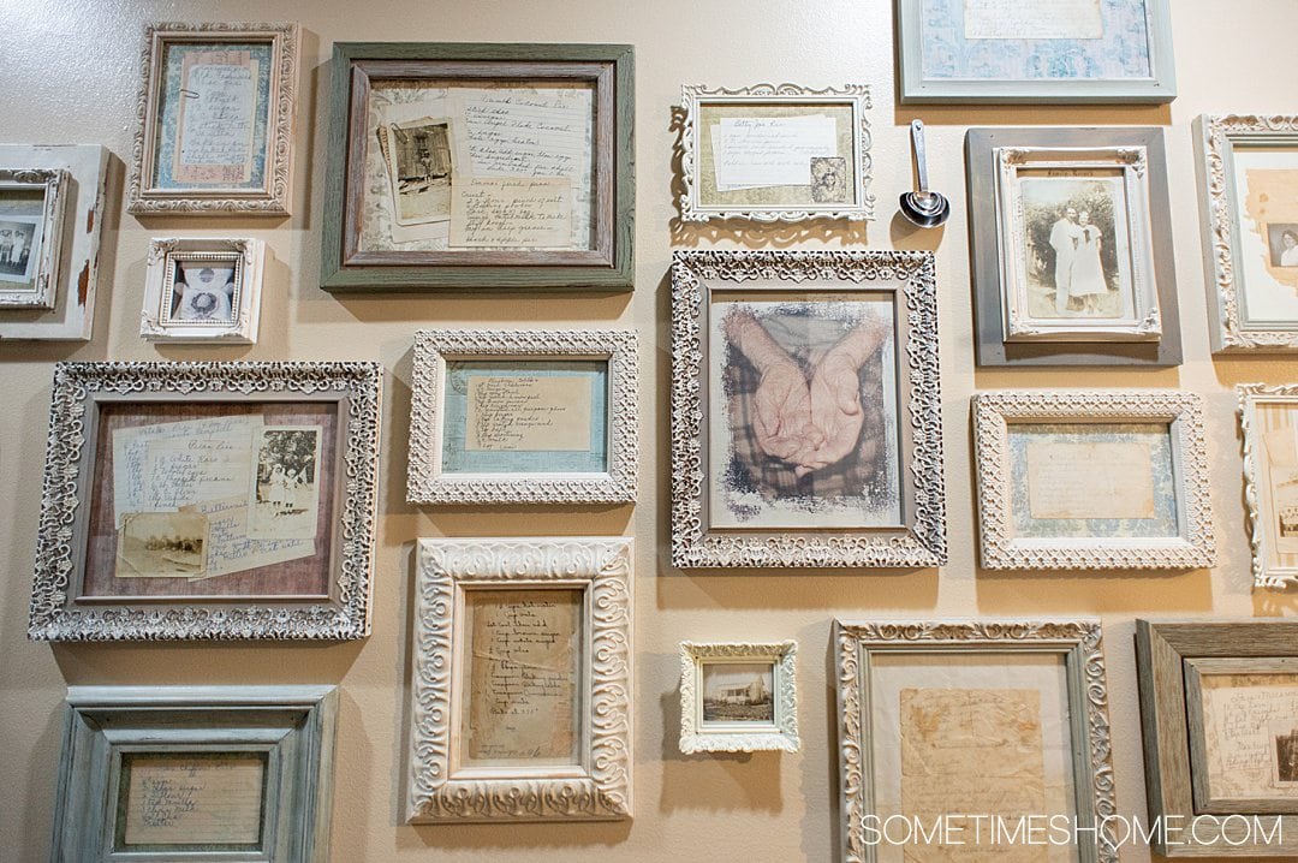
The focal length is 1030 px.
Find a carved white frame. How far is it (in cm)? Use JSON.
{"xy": [180, 608], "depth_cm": 103.0}
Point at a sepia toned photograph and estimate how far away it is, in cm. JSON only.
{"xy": [1076, 244], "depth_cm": 108.9}
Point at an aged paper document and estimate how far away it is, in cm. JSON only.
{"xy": [522, 678], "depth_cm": 103.1}
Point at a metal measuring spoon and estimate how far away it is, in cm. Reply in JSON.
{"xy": [922, 197], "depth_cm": 109.2}
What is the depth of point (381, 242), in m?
1.084
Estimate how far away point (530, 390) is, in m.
1.064
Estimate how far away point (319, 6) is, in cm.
114.2
